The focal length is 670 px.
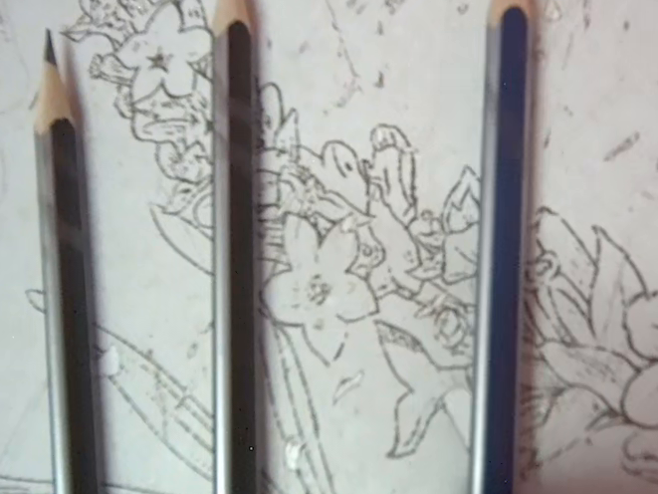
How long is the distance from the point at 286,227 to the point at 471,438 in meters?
0.047

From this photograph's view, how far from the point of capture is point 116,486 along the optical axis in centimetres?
13.7

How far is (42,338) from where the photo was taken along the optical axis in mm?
149

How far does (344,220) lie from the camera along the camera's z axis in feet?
0.385

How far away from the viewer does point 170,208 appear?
136 mm

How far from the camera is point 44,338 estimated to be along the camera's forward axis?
0.149m

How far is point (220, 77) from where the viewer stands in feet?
0.406

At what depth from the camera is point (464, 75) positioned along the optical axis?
108mm

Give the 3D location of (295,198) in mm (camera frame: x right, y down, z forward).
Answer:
(-5, -8, 123)

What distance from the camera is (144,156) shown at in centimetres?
14.0

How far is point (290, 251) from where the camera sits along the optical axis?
12.2 cm

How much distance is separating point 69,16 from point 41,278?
0.050 metres

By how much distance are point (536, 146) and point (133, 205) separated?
7.8cm

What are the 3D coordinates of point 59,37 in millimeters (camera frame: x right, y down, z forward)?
(-53, -41, 153)

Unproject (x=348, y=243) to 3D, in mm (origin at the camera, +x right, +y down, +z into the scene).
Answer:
(4, -1, 117)

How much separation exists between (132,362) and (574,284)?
0.083 m

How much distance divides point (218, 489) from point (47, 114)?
0.077 m

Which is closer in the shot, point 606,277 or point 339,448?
point 606,277

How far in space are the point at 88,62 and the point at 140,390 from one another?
6.2 cm
